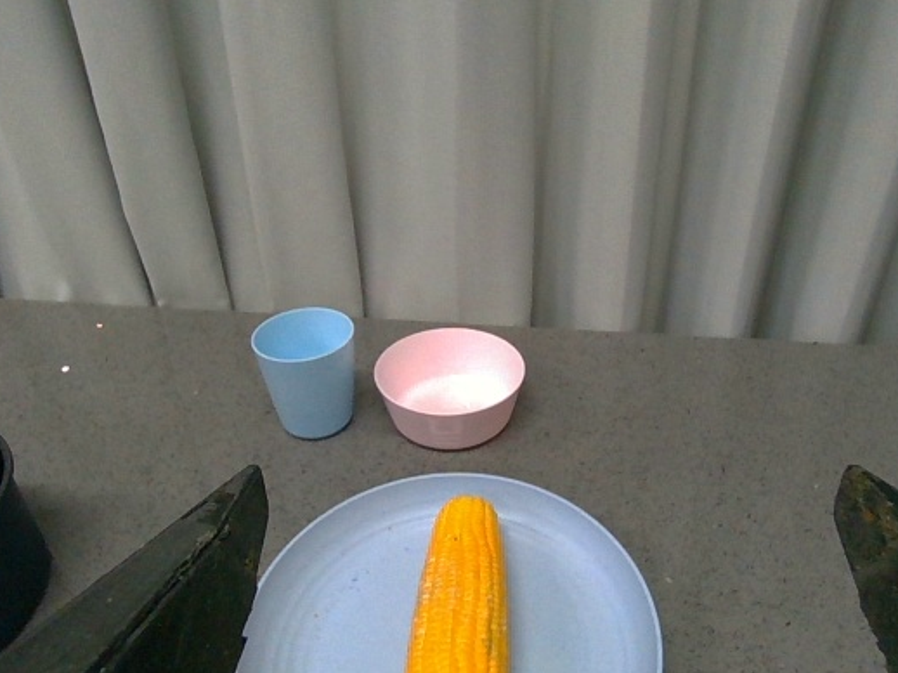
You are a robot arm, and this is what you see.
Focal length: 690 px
If paper is unrolled rightward across the image from beyond both, which of the corn or the cup vanishes under it second?
the corn
Would a student be correct in claiming the camera is closer to the cup than to the corn?
no
Seen from the camera, does reaching the corn from its right put the hand between the cup and the corn?
no
Dragging both straight at the camera, does the corn reach it after the cup?
no
